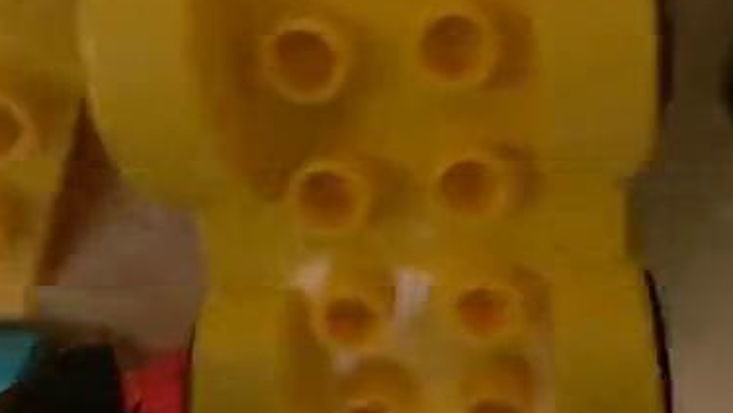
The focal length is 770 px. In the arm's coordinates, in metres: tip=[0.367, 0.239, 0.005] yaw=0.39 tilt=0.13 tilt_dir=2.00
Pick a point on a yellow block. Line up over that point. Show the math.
Yellow block: at (372, 28)
Going straight down, the gripper lands at: (482, 382)
Offset right in the picture ≈ -0.012 m
Offset up in the picture ≈ 0.045 m
Picture right, in the arm's axes = (cos(yaw), sin(yaw)) = (cos(0.39), sin(0.39)) = (0.925, 0.380)
Picture up, in the arm's axes = (-sin(yaw), cos(yaw)) = (-0.380, 0.925)
Move = offset right · picture right + offset up · picture up = -0.012 · (0.925, 0.380) + 0.045 · (-0.380, 0.925) = (-0.028, 0.037) m
Target = tip + move = (0.367, 0.239) + (-0.028, 0.037) = (0.339, 0.276) m
Length of the move = √((-0.028)² + 0.037²) = 0.046 m
Lined up before moving (within 0.02 m)? 0.046 ≥ 0.02, so no
